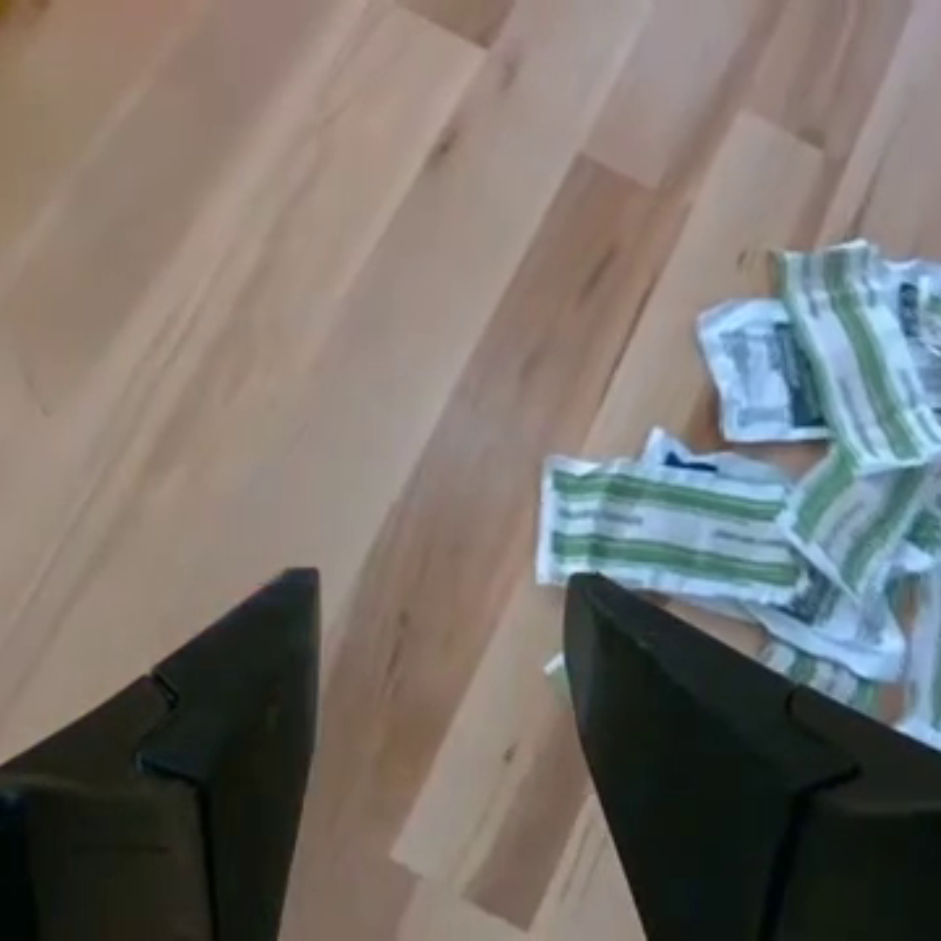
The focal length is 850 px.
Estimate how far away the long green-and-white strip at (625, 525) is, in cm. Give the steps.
Real size: about 7.5 cm
Edges: (542, 518), (781, 539)
Apparent size = sqrt((781 - 542)^2 + (539 - 518)^2) = 240 px
Distance = focal length * real size / apparent size = 850 * 7.5 / 240 = 26.6 cm
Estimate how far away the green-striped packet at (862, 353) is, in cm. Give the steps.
Real size: about 7.8 cm
Edges: (821, 252), (907, 465)
Apparent size = sqrt((907 - 821)^2 + (465 - 252)^2) = 230 px
Distance = focal length * real size / apparent size = 850 * 7.8 / 230 = 28.8 cm
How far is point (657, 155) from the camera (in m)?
0.294
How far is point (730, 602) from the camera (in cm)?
25.6
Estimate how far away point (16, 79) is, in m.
0.272
